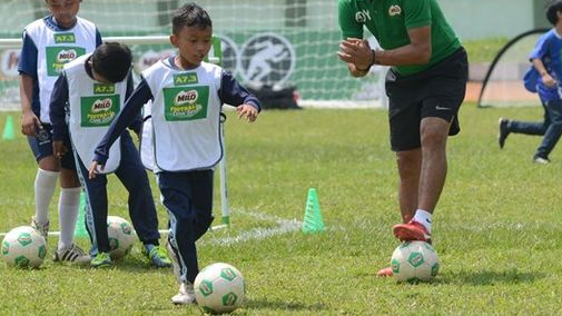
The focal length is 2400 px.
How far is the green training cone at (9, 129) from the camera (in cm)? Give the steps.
Endpoints: (8, 115), (8, 140)
True size ≈ 32.1 cm
Size in pixels = 140 − 115 = 25 px
Depth = focal length × true size / size in pixels = 2400 × 32.1 / 25 = 3081.6 cm
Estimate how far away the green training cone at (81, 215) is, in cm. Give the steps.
Endpoints: (82, 191), (82, 238)
True size ≈ 32.2 cm
Size in pixels = 238 − 191 = 47 px
Depth = focal length × true size / size in pixels = 2400 × 32.2 / 47 = 1644.3 cm
